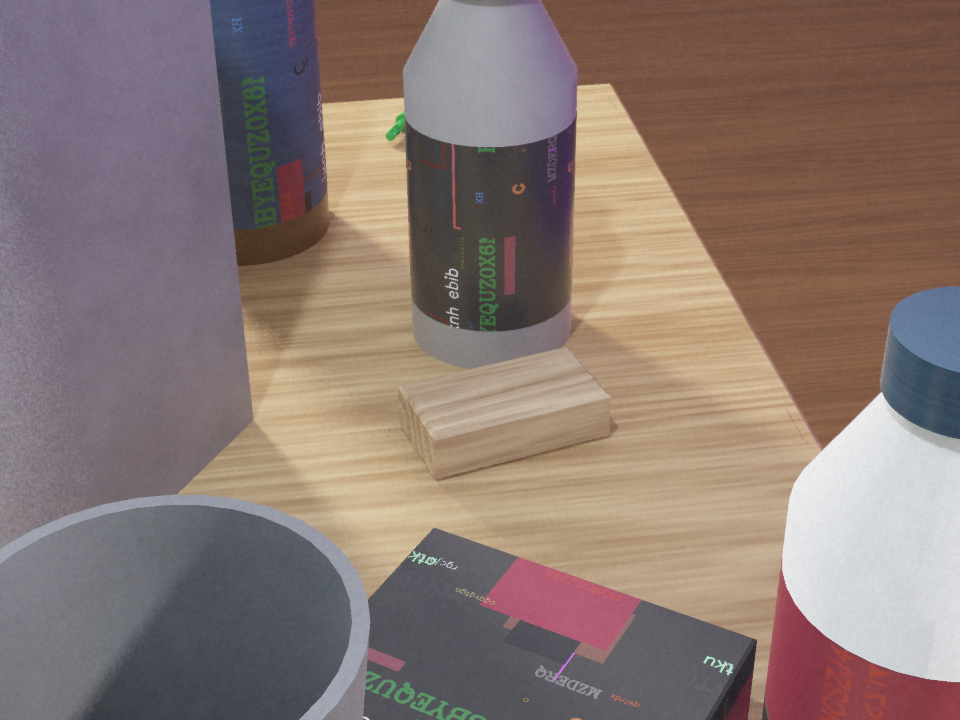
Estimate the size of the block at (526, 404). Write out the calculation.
Actual span ≈ 6.1 cm
Endpoints: (407, 435), (601, 386)
Apparent span = √((601 − 407)² + (435 − 386)²) = 200 px
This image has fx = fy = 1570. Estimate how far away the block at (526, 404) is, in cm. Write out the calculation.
Distance from the camera = focal length × actual span / apparent span = 1570 × 6.1 / 200 = 47.9 cm
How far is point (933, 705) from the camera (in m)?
0.280
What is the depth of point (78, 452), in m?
0.409
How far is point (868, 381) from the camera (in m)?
1.639
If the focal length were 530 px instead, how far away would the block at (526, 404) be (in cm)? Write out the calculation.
Distance from the camera = focal length × actual span / apparent span = 530 × 6.1 / 200 = 16.2 cm
